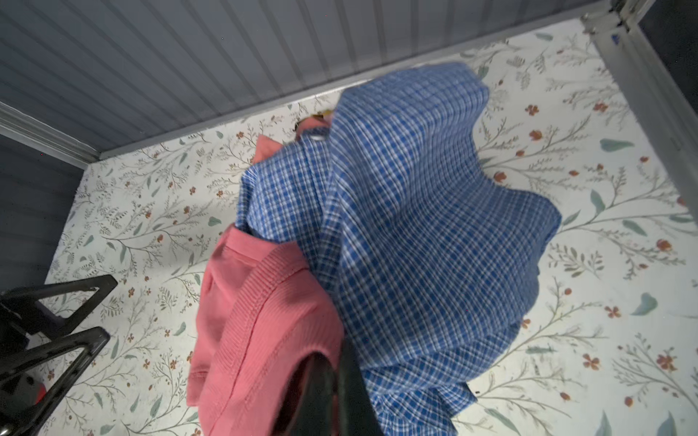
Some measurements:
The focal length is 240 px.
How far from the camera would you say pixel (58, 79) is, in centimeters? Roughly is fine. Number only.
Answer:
49
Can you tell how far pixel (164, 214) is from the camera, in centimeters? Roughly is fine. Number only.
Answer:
51
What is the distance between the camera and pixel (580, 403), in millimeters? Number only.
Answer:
244
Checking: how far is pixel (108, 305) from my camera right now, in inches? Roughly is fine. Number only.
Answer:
19
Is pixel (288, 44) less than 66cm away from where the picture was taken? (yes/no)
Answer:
yes
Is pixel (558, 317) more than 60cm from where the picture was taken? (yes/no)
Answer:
no
